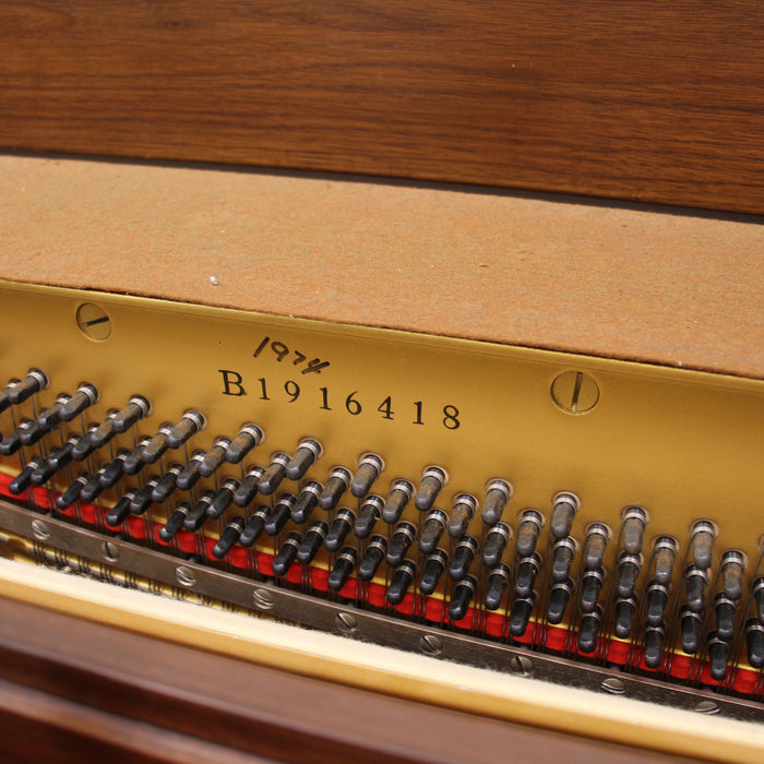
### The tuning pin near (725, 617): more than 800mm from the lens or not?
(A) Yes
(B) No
B

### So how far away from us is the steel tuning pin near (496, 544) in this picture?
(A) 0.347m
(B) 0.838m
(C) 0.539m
C

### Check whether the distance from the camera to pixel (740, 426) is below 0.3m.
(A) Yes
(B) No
B

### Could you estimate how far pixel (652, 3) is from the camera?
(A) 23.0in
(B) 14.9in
A

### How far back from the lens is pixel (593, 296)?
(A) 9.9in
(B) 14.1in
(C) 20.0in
C

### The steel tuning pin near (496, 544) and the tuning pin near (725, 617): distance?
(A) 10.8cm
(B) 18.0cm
A

